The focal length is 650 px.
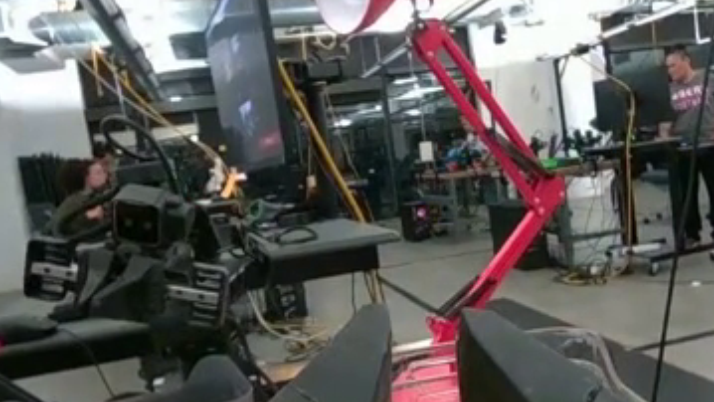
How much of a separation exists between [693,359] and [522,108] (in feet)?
9.687

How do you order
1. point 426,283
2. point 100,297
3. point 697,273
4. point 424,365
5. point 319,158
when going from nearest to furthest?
point 100,297
point 424,365
point 319,158
point 697,273
point 426,283

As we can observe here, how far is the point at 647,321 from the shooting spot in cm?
340.2

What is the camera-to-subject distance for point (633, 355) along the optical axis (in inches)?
116.46

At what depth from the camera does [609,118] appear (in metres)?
4.457

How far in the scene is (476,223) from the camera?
6.132 metres

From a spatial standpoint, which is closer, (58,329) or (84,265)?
(84,265)

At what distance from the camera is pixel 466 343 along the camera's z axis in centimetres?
9.3

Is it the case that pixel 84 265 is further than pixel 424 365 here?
No

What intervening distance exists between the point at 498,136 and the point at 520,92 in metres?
4.875

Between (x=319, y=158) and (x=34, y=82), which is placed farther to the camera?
(x=34, y=82)

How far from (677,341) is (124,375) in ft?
9.383

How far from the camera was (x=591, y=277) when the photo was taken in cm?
445.2

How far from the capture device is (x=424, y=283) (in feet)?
15.487

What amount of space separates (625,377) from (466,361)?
2948 millimetres

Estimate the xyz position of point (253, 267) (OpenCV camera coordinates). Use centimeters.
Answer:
(-17.2, 11.2, 108.0)

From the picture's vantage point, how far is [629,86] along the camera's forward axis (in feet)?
14.371

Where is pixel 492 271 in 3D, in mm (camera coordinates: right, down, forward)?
(153, 80, 725)

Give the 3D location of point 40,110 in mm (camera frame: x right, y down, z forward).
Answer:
(-2575, -734, 5299)

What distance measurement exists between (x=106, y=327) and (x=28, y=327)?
0.393 ft

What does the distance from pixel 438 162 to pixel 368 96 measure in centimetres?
86.8

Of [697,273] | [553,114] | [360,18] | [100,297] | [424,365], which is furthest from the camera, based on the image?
[553,114]

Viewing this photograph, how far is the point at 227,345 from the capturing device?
725 mm
